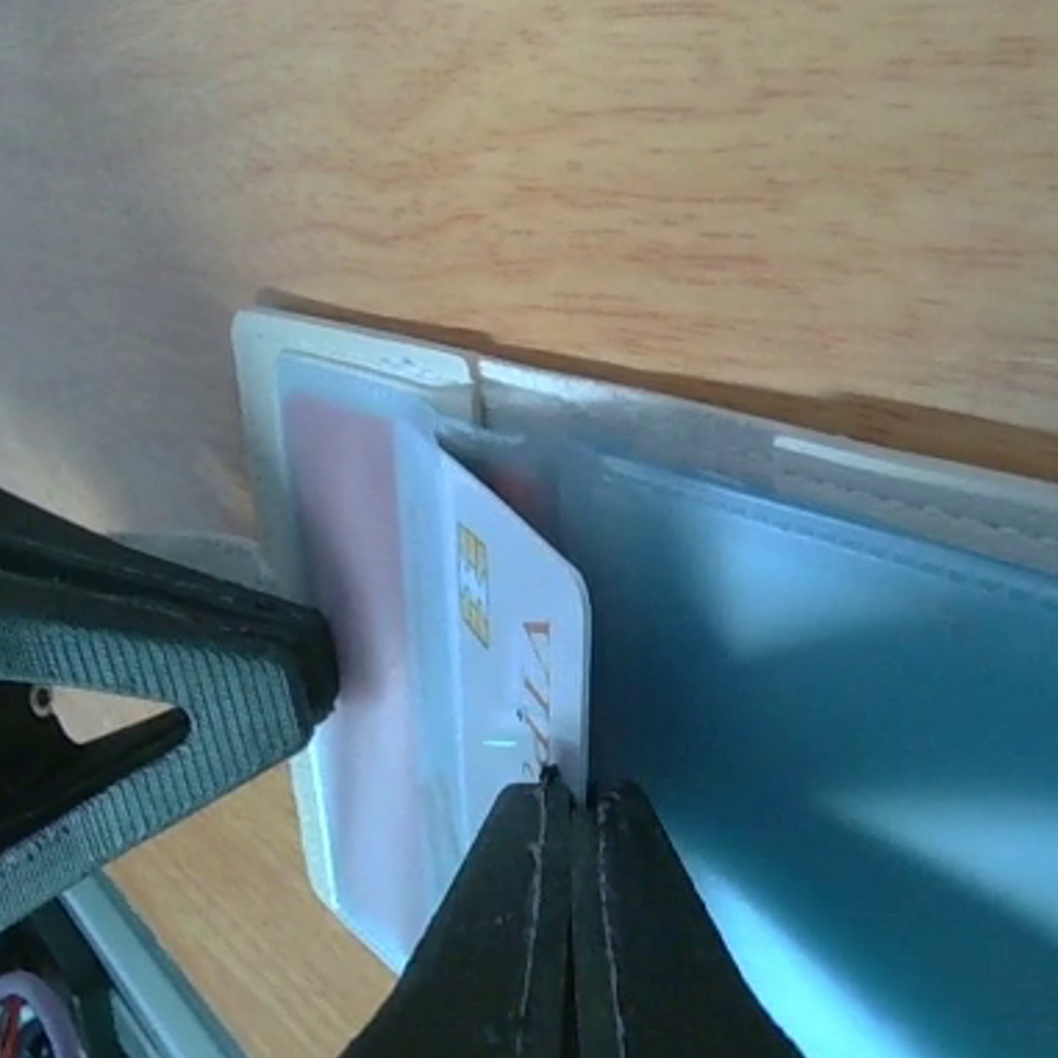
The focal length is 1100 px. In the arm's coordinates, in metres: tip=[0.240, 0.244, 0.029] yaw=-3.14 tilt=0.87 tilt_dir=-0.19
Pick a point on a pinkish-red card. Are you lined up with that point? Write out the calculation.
Pinkish-red card: pixel (351, 545)
Where the gripper would land if it went straight down: (714, 762)
Error right in the picture ≈ -0.064 m
Error up in the picture ≈ 0.004 m
Picture right, in the arm's axes = (cos(yaw), sin(yaw)) = (cos(-3.14), sin(-3.14)) = (-1.000, -0.002)
Picture up, in the arm's axes = (-sin(yaw), cos(yaw)) = (0.002, -1.000)
Move = error right × picture right + error up × picture up = -0.064 × (-1.000, -0.002) + 0.004 × (0.002, -1.000) = (0.064, -0.004) m
Goal = tip + move = (0.240, 0.244) + (0.064, -0.004) = (0.304, 0.240) m
Distance to move = √(0.064² + (-0.004)²) = 0.064 m
Lined up (within 0.02 m)? 0.064 ≥ 0.02, so no
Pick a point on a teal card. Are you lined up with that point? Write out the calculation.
Teal card: pixel (937, 765)
Where the gripper would land if it went straight down: (714, 762)
Error right in the picture ≈ 0.023 m
Error up in the picture ≈ 0.011 m
Picture right, in the arm's axes = (cos(yaw), sin(yaw)) = (cos(-3.14), sin(-3.14)) = (-1.000, -0.002)
Picture up, in the arm's axes = (-sin(yaw), cos(yaw)) = (0.002, -1.000)
Move = error right × picture right + error up × picture up = 0.023 × (-1.000, -0.002) + 0.011 × (0.002, -1.000) = (-0.023, -0.011) m
Goal = tip + move = (0.240, 0.244) + (-0.023, -0.011) = (0.217, 0.233) m
Distance to move = √((-0.023)² + (-0.011)²) = 0.025 m
Lined up (within 0.02 m)? 0.025 ≥ 0.02, so no
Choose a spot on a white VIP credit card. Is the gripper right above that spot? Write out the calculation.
White VIP credit card: pixel (509, 598)
Where the gripper would land if it went straight down: (714, 762)
Error right in the picture ≈ -0.023 m
Error up in the picture ≈ 0.012 m
Picture right, in the arm's axes = (cos(yaw), sin(yaw)) = (cos(-3.14), sin(-3.14)) = (-1.000, -0.002)
Picture up, in the arm's axes = (-sin(yaw), cos(yaw)) = (0.002, -1.000)
Move = error right × picture right + error up × picture up = -0.023 × (-1.000, -0.002) + 0.012 × (0.002, -1.000) = (0.023, -0.012) m
Goal = tip + move = (0.240, 0.244) + (0.023, -0.012) = (0.263, 0.232) m
Distance to move = √(0.023² + (-0.012)²) = 0.026 m
Lined up (within 0.02 m)? 0.026 ≥ 0.02, so no
